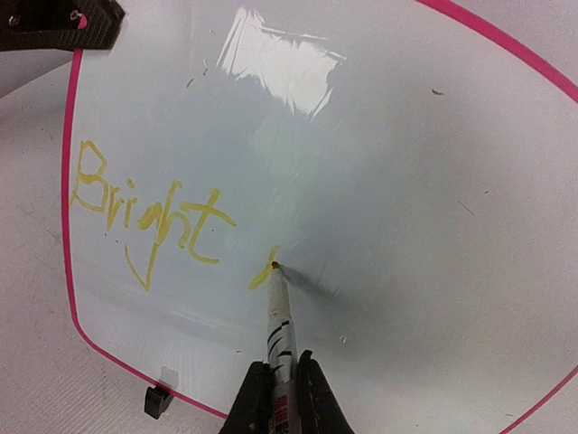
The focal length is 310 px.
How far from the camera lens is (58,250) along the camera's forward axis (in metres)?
0.269

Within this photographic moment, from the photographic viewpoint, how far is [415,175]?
109mm

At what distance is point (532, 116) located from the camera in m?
0.087

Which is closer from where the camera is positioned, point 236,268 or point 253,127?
point 253,127

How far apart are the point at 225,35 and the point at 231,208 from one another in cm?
7.1

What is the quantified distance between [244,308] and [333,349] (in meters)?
0.053

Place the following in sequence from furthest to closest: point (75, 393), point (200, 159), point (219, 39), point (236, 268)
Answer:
point (75, 393) → point (236, 268) → point (200, 159) → point (219, 39)

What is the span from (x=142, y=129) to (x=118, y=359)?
19.5 centimetres

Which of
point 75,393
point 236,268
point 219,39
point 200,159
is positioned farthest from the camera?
point 75,393

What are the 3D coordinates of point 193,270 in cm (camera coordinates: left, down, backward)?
(4.5, 2.6, -15.2)

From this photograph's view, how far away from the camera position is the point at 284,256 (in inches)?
5.37

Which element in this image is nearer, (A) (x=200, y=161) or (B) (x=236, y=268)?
(A) (x=200, y=161)

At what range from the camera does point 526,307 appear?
0.122 metres

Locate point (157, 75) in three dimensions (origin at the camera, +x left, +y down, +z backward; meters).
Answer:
(0.051, -0.059, -0.112)

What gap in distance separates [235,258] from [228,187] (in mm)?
35

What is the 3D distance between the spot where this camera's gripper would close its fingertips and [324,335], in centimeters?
6.3

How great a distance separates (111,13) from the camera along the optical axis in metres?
0.101

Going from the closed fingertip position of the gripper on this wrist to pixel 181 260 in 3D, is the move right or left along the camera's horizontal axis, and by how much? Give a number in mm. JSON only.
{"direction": "left", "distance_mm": 53}

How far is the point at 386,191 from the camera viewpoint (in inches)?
4.50

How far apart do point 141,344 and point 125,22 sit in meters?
0.198

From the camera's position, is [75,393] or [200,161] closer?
[200,161]

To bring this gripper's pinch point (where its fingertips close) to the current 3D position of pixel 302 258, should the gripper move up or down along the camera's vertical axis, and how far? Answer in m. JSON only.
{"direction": "up", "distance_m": 0.034}

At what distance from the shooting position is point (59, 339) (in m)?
0.222

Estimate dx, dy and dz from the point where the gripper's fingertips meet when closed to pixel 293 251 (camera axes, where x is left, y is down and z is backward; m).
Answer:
(-0.002, -0.037, -0.041)

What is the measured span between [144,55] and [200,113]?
3.6cm

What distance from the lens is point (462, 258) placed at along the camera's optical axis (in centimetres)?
11.9

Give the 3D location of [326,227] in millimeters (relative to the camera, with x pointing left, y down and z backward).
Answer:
(-18, 4, -126)
